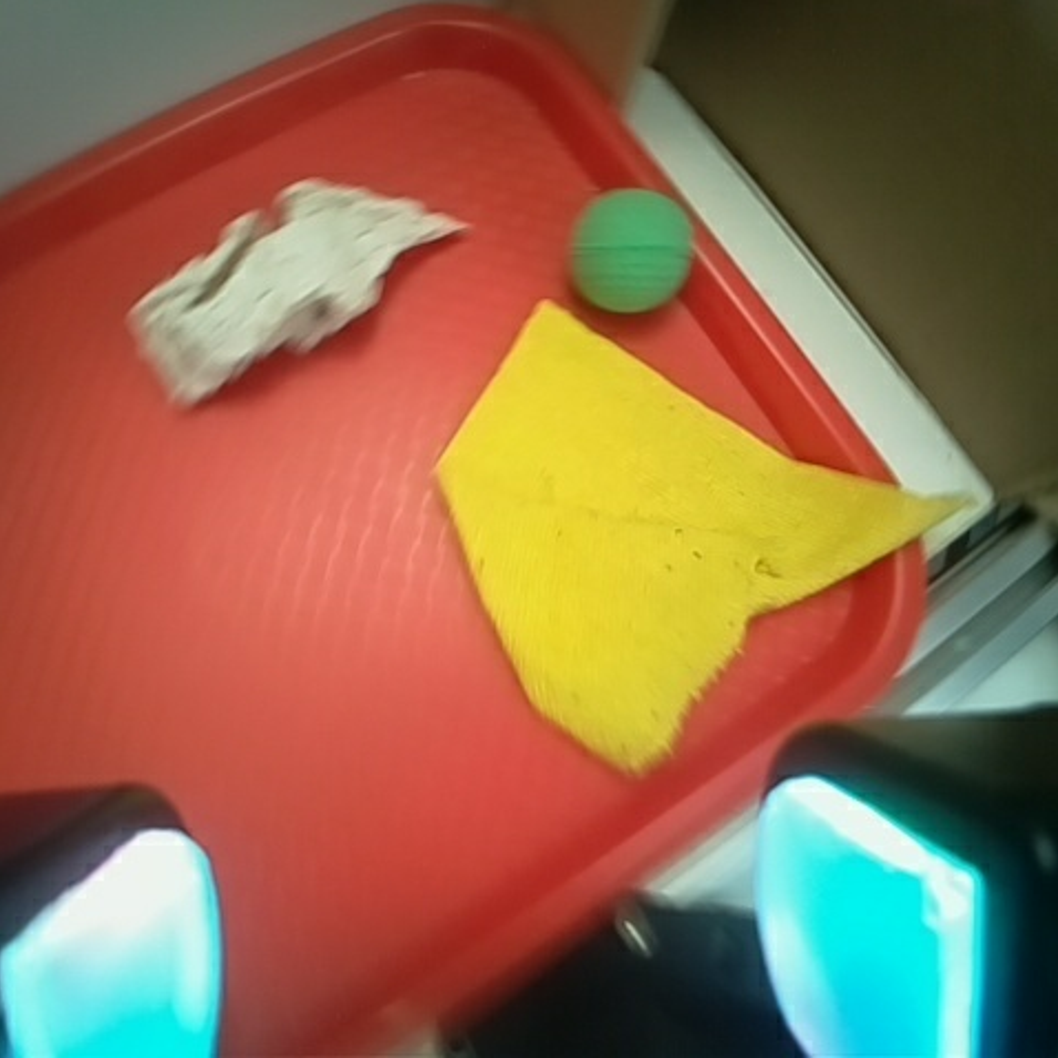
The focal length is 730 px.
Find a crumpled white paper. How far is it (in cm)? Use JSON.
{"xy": [275, 286], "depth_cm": 25.1}
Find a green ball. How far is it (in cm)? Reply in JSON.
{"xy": [629, 249], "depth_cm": 24.2}
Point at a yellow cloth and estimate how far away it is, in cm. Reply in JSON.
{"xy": [645, 525], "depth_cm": 24.9}
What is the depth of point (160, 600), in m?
0.24
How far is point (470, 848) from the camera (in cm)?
23.1
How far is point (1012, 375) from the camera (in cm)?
24.1
